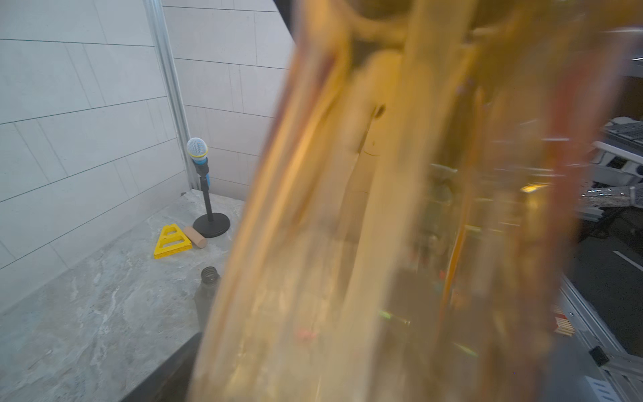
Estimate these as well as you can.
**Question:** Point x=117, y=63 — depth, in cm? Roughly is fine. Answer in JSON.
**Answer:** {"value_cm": 59}

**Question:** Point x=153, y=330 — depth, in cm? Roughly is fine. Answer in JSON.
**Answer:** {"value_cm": 46}

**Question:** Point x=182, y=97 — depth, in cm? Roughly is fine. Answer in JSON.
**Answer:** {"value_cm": 78}

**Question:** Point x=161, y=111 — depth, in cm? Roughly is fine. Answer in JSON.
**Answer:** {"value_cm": 73}

